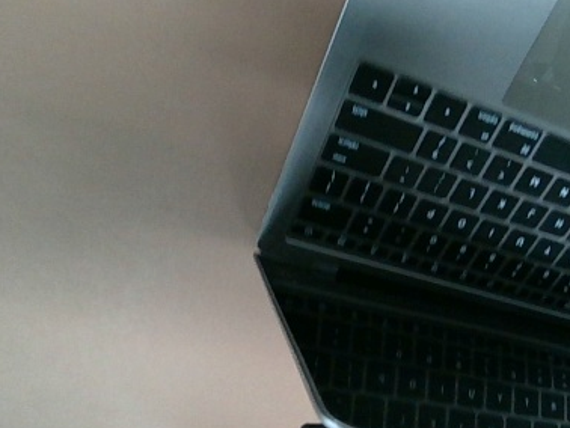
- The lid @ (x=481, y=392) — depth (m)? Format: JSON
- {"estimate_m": 0.227}
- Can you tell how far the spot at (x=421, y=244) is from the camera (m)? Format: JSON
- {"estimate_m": 0.317}
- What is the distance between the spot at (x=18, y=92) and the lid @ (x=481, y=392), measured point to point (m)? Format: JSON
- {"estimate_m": 0.239}
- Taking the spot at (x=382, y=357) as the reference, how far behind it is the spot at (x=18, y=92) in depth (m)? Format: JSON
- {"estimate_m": 0.047}
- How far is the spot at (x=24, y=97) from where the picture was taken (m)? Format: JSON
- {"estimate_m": 0.280}
